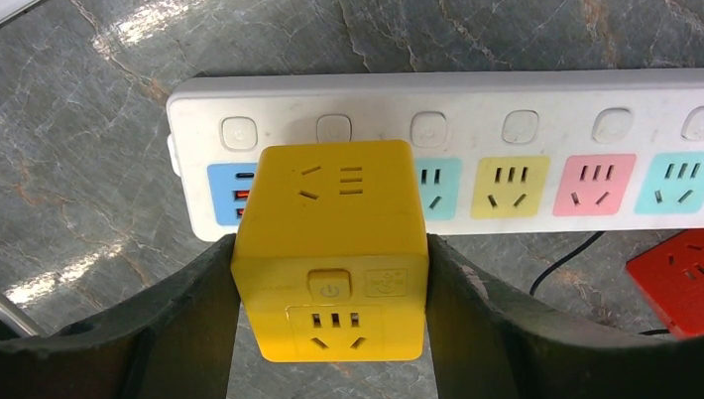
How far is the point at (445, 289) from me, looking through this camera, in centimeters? 11.4 centimeters
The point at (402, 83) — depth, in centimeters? 18.6 centimeters
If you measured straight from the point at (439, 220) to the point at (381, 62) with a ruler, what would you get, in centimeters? 8.3 centimeters
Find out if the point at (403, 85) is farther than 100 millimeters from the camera yes
